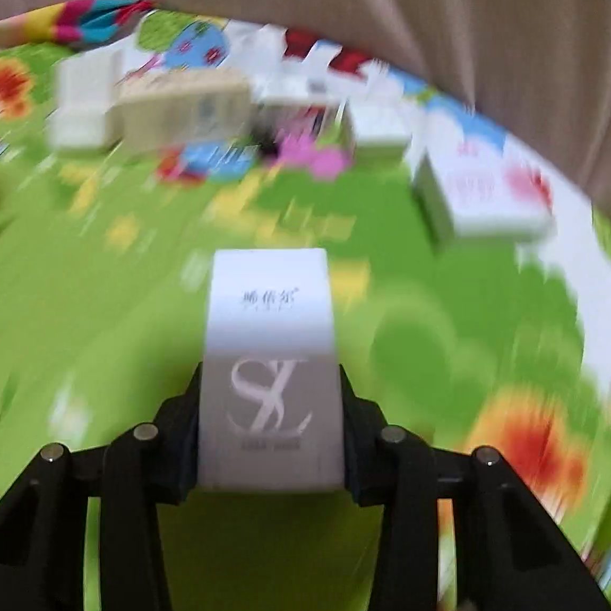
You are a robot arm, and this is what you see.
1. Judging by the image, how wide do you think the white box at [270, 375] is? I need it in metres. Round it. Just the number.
0.04
